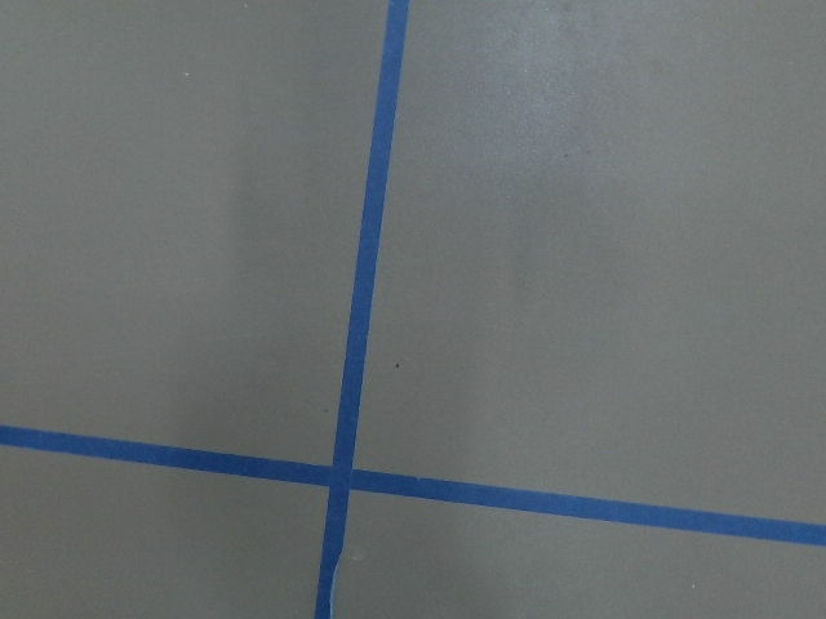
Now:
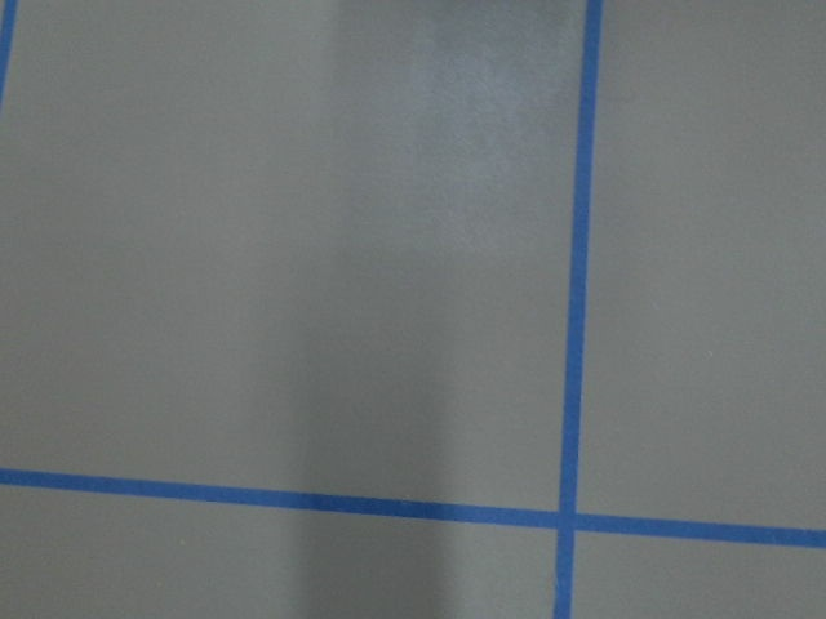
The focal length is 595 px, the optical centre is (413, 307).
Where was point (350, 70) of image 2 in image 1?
out of view
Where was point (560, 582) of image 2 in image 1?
out of view
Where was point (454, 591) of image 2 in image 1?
out of view
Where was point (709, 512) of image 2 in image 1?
out of view
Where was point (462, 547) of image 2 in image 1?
out of view
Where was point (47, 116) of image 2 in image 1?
out of view
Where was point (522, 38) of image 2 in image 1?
out of view
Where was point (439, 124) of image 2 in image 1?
out of view
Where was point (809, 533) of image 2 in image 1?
out of view
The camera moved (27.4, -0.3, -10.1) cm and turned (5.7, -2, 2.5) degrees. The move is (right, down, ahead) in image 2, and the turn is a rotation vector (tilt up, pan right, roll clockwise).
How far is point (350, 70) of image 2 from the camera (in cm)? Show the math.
In image 1: out of view, so can't triangulate
Depth by eye ≈ 39.8 cm
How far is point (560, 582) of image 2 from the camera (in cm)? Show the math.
In image 1: out of view, so can't triangulate
Depth by eye ≈ 34.8 cm
